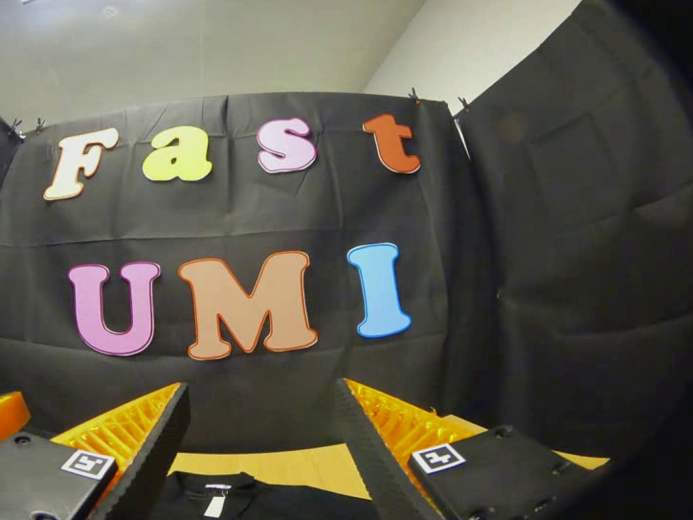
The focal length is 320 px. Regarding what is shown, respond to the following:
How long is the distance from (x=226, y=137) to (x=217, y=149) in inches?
2.68

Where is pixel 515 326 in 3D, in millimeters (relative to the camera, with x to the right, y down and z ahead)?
(635, 250, 1007)

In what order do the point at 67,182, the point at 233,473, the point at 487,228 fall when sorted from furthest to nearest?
the point at 487,228
the point at 67,182
the point at 233,473

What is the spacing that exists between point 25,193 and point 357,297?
119.3 centimetres

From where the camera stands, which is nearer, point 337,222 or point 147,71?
point 337,222

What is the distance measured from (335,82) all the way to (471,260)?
7.419 ft

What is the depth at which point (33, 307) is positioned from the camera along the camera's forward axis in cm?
58.3

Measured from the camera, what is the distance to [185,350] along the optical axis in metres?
0.709

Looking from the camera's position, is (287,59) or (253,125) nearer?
(253,125)

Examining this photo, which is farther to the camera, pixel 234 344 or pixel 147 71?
pixel 147 71

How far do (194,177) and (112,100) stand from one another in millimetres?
2158

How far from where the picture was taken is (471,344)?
96.5 centimetres

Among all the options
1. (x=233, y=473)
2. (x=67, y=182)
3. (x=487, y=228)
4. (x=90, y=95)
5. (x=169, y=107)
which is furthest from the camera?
(x=90, y=95)

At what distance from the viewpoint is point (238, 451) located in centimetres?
67.7

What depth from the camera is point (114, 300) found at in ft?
2.257

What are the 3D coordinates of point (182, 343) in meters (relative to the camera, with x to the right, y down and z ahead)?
(-0.414, 0.249, 0.711)

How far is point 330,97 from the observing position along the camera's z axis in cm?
111.0

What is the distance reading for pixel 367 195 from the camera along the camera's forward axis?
987 millimetres

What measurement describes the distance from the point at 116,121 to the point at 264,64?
5.475 ft

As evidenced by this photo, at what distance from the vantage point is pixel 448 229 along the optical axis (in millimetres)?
1047

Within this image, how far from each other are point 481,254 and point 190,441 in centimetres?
115.4

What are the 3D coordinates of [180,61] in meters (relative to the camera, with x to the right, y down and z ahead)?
(-1.092, -1.759, 1.715)

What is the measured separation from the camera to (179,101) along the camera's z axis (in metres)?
0.945
